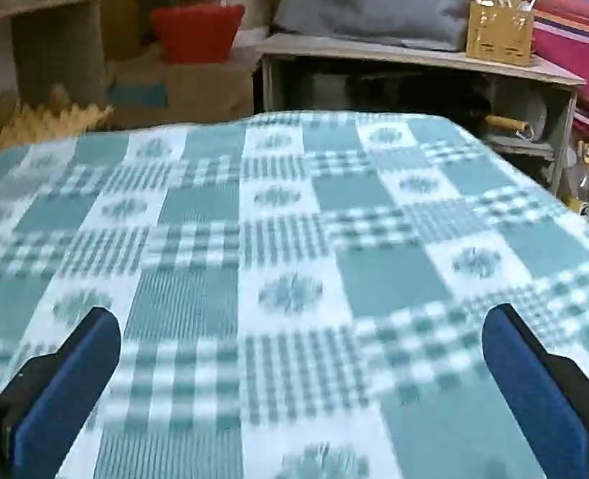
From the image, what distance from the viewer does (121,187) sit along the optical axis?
474 millimetres

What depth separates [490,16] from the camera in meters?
0.82

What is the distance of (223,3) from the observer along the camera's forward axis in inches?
39.50

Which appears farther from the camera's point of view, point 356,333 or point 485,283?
point 485,283

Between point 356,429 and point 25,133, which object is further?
point 25,133

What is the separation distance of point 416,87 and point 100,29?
825 millimetres

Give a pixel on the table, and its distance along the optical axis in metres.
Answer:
[285, 276], 0.346 metres

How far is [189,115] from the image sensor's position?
89.2 centimetres

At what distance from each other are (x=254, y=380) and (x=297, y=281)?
0.330 ft

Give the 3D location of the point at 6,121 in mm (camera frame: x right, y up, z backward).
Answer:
(-615, 231, -774)

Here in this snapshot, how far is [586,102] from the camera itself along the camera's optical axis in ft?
3.77

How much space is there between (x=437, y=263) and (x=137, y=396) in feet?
0.82

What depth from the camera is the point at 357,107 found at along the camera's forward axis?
1.06 m

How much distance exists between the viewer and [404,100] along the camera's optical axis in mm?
1106

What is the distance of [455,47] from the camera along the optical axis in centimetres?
91.5

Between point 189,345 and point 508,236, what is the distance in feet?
0.97

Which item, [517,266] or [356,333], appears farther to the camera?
[517,266]

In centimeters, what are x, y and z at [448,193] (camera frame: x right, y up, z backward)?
(16.8, 4.8, -46.2)
